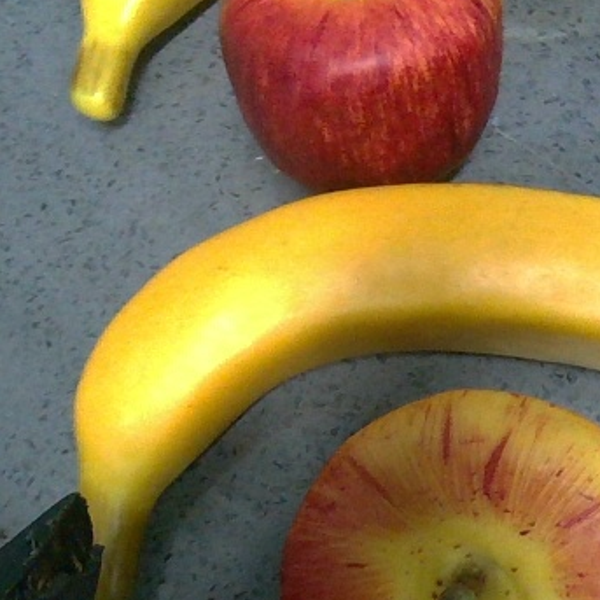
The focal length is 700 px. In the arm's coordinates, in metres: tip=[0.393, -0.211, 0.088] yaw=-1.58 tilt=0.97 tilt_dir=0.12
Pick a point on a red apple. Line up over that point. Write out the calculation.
Red apple: pixel (492, 579)
Where the gripper would land: (371, 518)
Offset right in the image ≈ 0.018 m
Offset up in the image ≈ -0.009 m
Image right, in the arm's axes = (cos(yaw), sin(yaw)) = (cos(-1.58), sin(-1.58)) = (-0.009, -1.000)
Image up, in the arm's axes = (-sin(yaw), cos(yaw)) = (1.000, -0.009)
Move = offset right × image right + offset up × image up = 0.018 × (-0.009, -1.000) + (-0.009) × (1.000, -0.009) = (-0.009, -0.018) m
New position = tip + move = (0.393, -0.211) + (-0.009, -0.018) = (0.384, -0.229) m
Length of the move = √((-0.009)² + (-0.018)²) = 0.02012 m
Lined up already (within 0.02 m)? 0.02012 ≥ 0.02, so no
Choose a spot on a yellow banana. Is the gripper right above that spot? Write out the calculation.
Yellow banana: pixel (446, 301)
Where the gripper would land: (371, 518)
Offset right in the image ≈ 0.016 m
Offset up in the image ≈ 0.050 m
Image right, in the arm's axes = (cos(yaw), sin(yaw)) = (cos(-1.58), sin(-1.58)) = (-0.009, -1.000)
Image up, in the arm's axes = (-sin(yaw), cos(yaw)) = (1.000, -0.009)
Move = offset right × image right + offset up × image up = 0.016 × (-0.009, -1.000) + 0.050 × (1.000, -0.009) = (0.050, -0.016) m
New position = tip + move = (0.393, -0.211) + (0.050, -0.016) = (0.443, -0.227) m
Length of the move = √(0.050² + (-0.016)²) = 0.052 m
Lined up (within 0.02 m)? 0.052 ≥ 0.02, so no
